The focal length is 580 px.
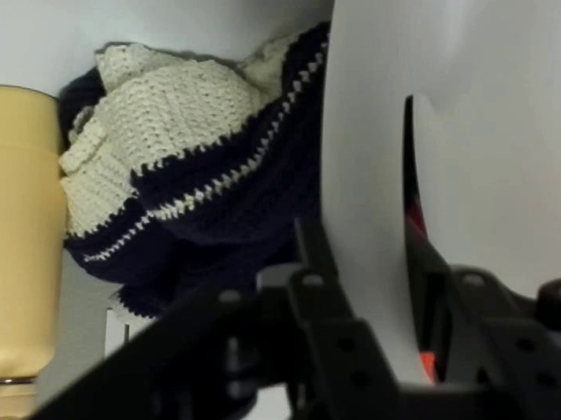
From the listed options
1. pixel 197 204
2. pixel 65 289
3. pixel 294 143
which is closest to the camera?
pixel 294 143

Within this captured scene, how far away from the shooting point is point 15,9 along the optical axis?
32.5 cm

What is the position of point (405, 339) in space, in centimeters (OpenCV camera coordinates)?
(3.1, 3.2, 14.6)

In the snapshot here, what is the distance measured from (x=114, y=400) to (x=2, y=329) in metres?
0.329

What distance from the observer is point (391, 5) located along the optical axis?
147mm

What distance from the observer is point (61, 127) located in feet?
1.415

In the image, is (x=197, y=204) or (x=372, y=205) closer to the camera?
(x=372, y=205)

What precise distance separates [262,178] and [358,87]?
0.197 metres

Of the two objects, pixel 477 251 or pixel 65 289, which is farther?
pixel 65 289

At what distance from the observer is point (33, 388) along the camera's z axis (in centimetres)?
38.9

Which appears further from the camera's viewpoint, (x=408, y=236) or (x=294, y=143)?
(x=294, y=143)

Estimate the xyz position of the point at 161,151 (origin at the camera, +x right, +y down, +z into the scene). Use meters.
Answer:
(-0.076, -0.038, 0.366)

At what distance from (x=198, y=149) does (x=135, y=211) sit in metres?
0.111

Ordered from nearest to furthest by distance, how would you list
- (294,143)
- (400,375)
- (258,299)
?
1. (258,299)
2. (400,375)
3. (294,143)

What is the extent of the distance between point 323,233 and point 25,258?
30.7cm

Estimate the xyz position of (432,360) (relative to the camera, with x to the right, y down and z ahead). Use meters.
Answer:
(0.035, 0.035, 0.139)

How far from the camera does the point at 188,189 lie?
36.6 centimetres

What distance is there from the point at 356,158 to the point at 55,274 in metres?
0.330

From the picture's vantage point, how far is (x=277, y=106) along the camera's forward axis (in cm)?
34.4

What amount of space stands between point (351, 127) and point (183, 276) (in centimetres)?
35.8

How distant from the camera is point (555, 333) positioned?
0.121 meters

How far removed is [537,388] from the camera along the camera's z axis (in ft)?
0.298

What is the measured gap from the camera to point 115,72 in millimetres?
367
